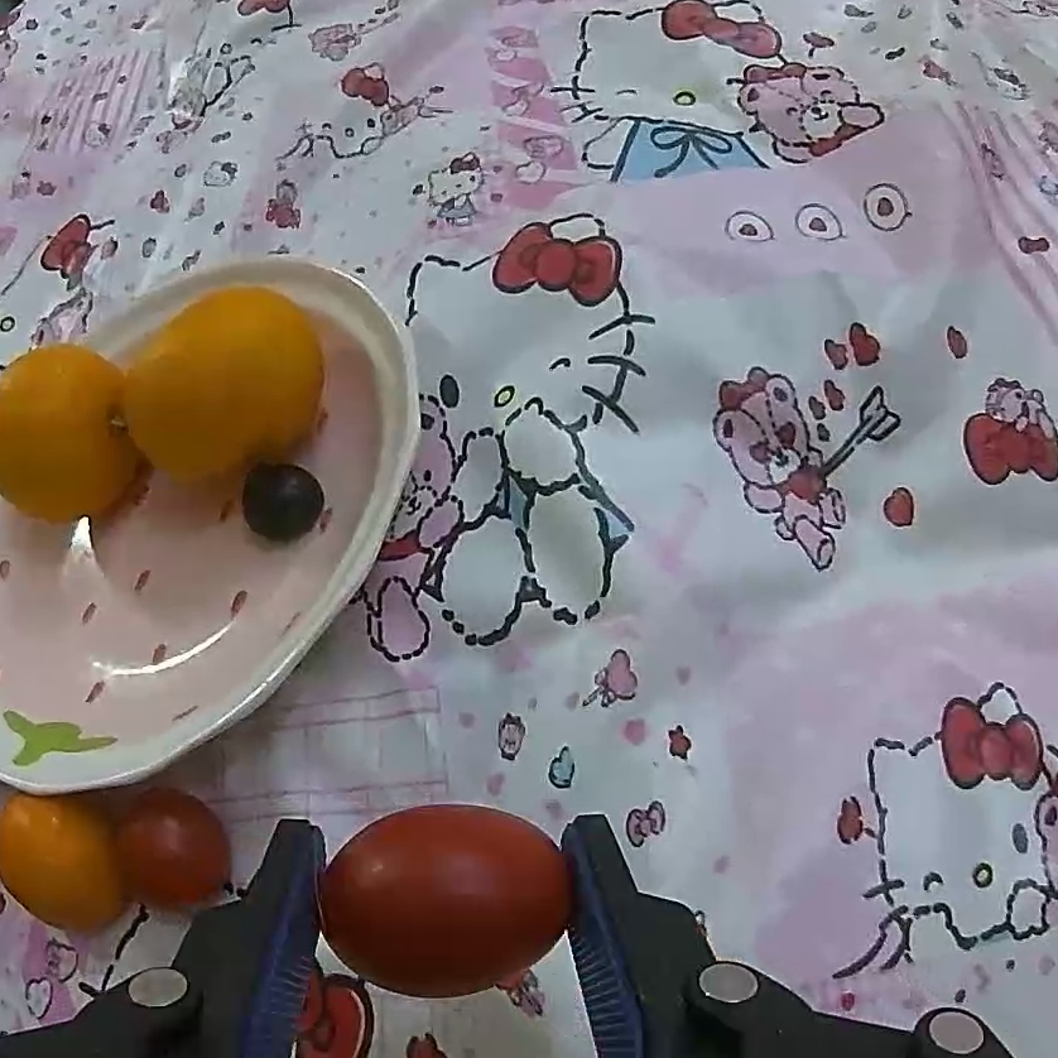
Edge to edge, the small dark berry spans 0.025 m.
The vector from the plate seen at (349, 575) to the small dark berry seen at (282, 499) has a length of 0.051 m.
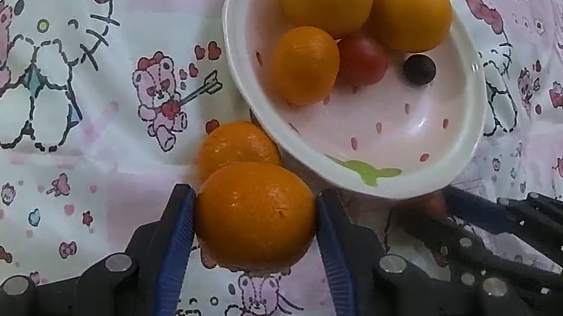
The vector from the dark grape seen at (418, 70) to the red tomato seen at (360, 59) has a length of 0.061 m.
